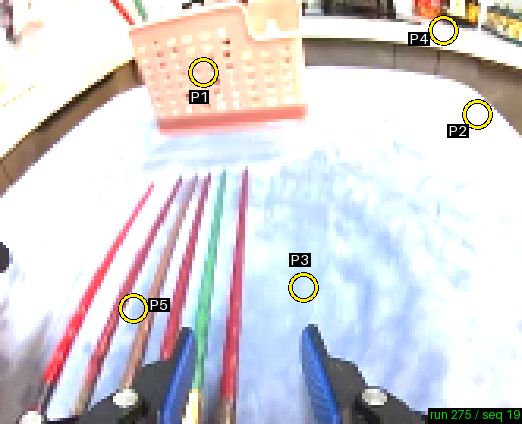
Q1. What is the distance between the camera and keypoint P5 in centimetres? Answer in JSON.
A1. {"answer_cm": 19.0}

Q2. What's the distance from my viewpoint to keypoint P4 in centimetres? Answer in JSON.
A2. {"answer_cm": 68.0}

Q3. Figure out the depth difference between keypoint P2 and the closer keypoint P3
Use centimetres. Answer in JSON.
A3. {"answer_cm": 17.4}

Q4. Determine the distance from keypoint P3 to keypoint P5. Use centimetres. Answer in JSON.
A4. {"answer_cm": 10.8}

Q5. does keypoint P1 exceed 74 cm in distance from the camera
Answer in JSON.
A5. {"answer": false}

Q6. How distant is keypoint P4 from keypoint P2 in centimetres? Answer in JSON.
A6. {"answer_cm": 52.5}

